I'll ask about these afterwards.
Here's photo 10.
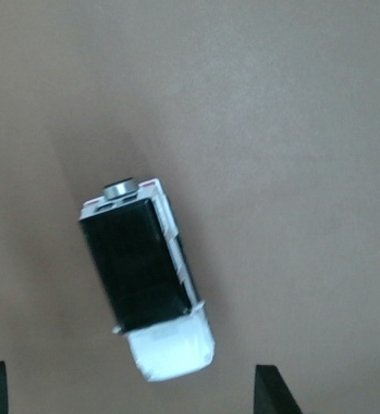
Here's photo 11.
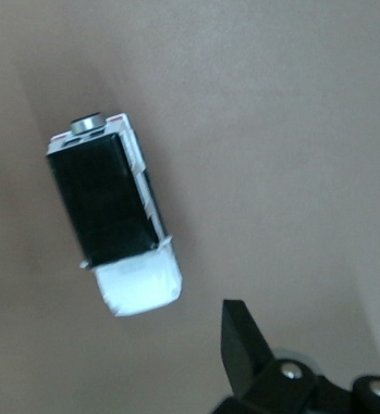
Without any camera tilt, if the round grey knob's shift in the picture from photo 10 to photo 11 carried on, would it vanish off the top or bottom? Top.
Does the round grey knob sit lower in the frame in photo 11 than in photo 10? No.
